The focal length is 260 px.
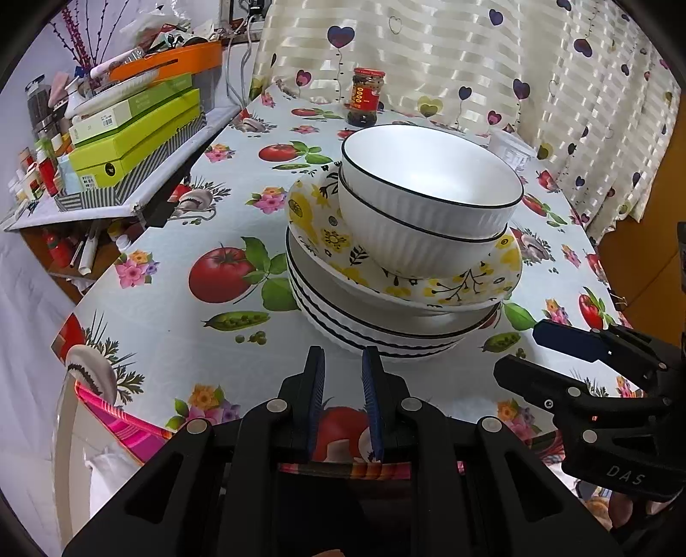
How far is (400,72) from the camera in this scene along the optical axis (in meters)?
0.491

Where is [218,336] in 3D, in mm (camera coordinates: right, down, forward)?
(-100, 40, 196)

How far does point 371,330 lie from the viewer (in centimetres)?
14.3

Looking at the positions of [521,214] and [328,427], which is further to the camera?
[521,214]

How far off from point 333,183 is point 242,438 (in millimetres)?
201

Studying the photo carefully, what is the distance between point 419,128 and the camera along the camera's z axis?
0.176 metres

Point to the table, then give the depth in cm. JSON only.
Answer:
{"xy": [172, 309], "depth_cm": 20.4}

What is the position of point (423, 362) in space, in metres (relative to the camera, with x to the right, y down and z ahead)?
(0.067, 0.061, 0.202)

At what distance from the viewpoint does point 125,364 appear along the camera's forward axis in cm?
15.8

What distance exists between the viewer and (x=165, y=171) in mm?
349

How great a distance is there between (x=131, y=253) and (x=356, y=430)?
285 millimetres

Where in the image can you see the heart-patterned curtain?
(471, 56)

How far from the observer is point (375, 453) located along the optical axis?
2.87 inches

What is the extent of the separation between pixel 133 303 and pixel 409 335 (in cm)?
24.2

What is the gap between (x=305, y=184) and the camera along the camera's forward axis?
7.49 inches

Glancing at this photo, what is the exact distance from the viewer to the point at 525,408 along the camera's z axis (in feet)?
0.584

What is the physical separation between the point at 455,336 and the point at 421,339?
22 millimetres

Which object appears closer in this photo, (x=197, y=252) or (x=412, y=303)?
(x=412, y=303)
